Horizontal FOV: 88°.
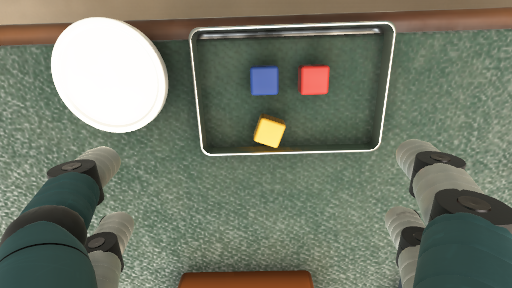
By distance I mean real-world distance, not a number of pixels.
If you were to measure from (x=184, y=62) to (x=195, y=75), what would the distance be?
0.023m

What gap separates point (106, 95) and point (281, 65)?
0.159 metres

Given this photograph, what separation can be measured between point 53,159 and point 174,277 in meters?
0.203

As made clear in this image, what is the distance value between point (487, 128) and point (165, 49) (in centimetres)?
33.4

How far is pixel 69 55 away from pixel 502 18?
0.387 meters

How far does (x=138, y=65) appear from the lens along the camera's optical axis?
21.8 centimetres

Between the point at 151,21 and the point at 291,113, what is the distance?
0.534 ft

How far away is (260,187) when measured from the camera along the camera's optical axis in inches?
11.77

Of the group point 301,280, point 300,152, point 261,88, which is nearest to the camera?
point 261,88

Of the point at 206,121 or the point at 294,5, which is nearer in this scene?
the point at 206,121

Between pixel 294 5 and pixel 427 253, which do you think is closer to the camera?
pixel 427 253

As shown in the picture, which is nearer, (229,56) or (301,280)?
(229,56)

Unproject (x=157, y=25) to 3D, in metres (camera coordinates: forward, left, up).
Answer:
(0.252, 0.094, 0.113)

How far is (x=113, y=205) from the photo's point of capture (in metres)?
0.308

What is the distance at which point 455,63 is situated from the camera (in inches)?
9.90

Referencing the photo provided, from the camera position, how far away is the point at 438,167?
0.093 metres

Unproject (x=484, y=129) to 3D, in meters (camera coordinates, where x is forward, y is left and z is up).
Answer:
(0.274, -0.237, 0.015)

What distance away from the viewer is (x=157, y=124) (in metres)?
0.274

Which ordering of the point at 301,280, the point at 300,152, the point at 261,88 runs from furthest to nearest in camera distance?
the point at 301,280 > the point at 300,152 > the point at 261,88

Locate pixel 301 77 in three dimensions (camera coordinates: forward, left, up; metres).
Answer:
(0.240, -0.041, 0.060)

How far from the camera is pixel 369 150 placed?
264mm

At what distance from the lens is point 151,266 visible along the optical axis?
340mm

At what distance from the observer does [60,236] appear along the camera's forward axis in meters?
0.064
